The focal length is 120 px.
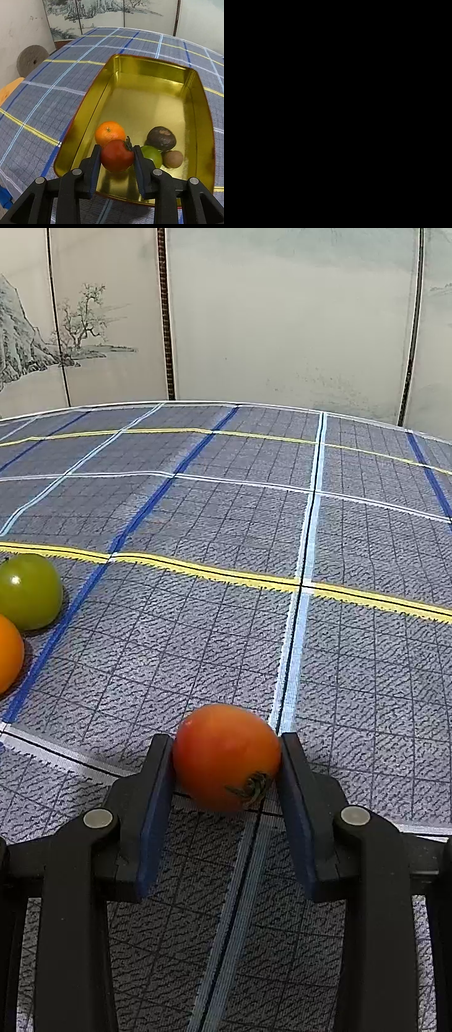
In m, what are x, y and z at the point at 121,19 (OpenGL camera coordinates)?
(0.079, 0.844, -0.892)

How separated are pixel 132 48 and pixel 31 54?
4.451 ft

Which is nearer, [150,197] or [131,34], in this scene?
[150,197]

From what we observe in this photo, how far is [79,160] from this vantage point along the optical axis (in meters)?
0.158

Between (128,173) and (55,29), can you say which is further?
(55,29)

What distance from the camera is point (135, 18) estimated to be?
31.76 inches

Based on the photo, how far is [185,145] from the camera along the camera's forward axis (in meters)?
0.160

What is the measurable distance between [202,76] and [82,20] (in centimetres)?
128.2

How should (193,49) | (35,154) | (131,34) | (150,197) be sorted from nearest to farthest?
(150,197) < (35,154) < (193,49) < (131,34)

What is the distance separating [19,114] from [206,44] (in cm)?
106.1

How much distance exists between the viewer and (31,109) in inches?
8.95

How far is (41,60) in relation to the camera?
4.171ft

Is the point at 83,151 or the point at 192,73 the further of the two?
the point at 192,73

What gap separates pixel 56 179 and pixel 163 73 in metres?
0.254

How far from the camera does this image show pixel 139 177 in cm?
7.7

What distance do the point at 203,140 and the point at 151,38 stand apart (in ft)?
1.419

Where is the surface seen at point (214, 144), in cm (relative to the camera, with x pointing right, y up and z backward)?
(12.1, -3.8, -10.7)

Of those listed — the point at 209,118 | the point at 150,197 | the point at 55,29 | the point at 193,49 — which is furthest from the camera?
the point at 55,29

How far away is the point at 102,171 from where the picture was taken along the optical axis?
150 millimetres

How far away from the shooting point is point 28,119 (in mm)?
211

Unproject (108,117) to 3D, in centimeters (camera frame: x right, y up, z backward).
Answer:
(-0.6, -0.8, -20.0)

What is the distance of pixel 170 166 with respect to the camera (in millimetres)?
133

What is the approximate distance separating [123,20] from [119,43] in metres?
0.789
